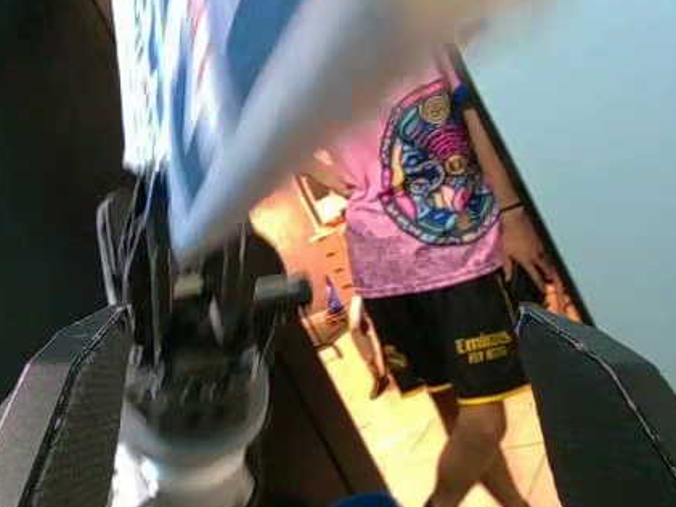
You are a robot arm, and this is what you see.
3D distance between the spot at (644,368) and the spot at (203,499): 234 millimetres.
closest between the spot at (551,316) and the spot at (461,161): The spot at (551,316).
Euclidean the spot at (551,316)–the spot at (135,448): 200 millimetres.
the spot at (543,321) range from camera: 109 millimetres.
